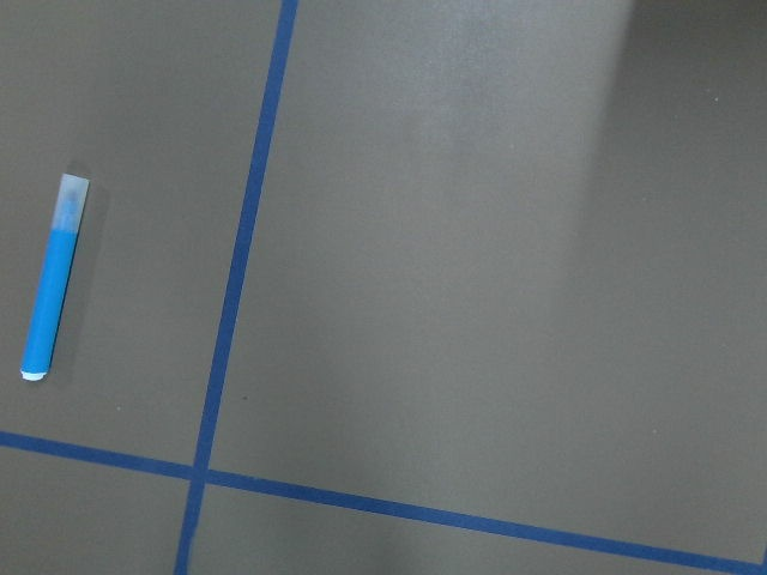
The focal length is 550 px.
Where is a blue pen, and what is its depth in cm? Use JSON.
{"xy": [73, 188], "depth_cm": 34.5}
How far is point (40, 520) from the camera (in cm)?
37.0
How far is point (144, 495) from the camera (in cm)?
37.0
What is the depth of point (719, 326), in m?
0.371
